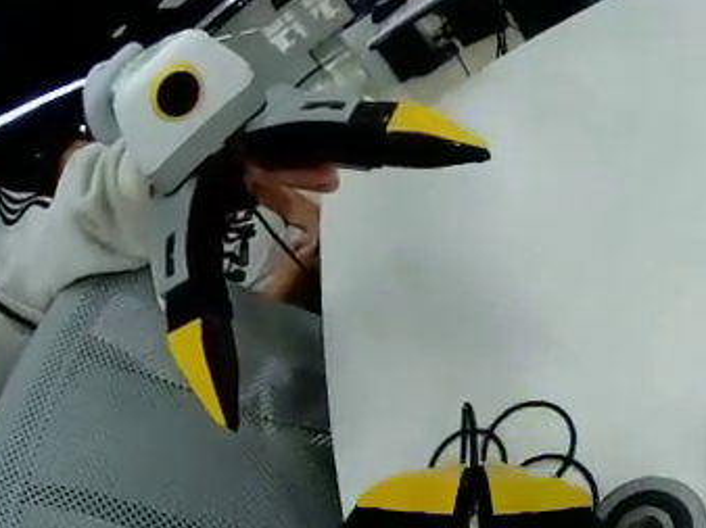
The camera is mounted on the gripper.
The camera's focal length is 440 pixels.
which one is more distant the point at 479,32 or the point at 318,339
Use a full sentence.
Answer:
Looking at the point at 479,32 and the point at 318,339, the one further back is the point at 479,32.
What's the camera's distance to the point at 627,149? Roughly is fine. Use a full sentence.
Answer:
Relative to the camera, the point at 627,149 sits at a depth of 24 centimetres.
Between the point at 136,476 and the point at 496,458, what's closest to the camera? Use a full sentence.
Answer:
Weighing the point at 136,476 against the point at 496,458 for camera distance, the nearer is the point at 496,458.
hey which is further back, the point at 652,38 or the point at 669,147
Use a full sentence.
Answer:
Comparing the point at 652,38 with the point at 669,147, the object at greater depth is the point at 652,38.
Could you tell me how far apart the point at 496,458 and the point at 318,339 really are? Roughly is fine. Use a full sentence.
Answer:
The segment joining the point at 496,458 and the point at 318,339 has a length of 19 centimetres.
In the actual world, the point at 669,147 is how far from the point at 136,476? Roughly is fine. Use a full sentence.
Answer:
A straight line from the point at 669,147 to the point at 136,476 would be 37 centimetres long.
